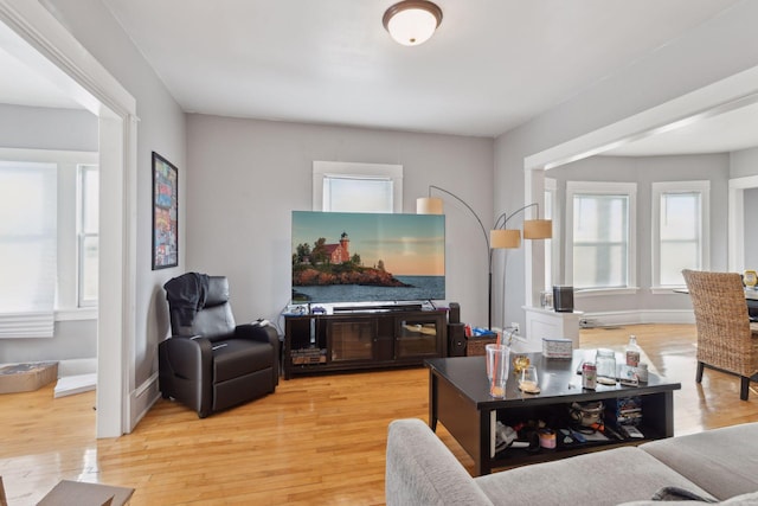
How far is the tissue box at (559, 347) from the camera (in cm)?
250.8
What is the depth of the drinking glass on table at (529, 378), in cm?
197.0
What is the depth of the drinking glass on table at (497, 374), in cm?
190.6
